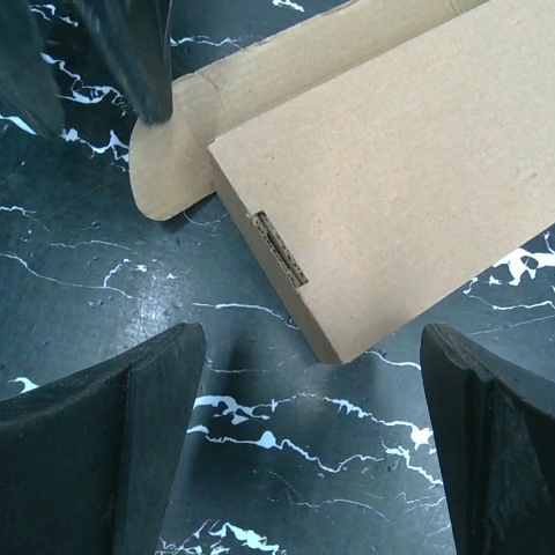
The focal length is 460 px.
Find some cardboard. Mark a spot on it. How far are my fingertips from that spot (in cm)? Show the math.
Where the fingertips would meet: at (307, 333), depth ≈ 14.9 cm
Cardboard: at (376, 190), depth ≈ 16.6 cm
Ahead = object depth - fingertip depth = 16.6 - 14.9 = 1.7 cm
Right of the fingertips ≈ 2.4 cm
Down from the fingertips ≈ -5.0 cm
Total distance = √(ahead² + right² + down²) = √(1.7² + 2.4² + (-5.0)²) = 5.8 cm
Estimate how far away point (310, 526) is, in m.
0.194
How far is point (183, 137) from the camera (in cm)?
19.0
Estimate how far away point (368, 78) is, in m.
0.172
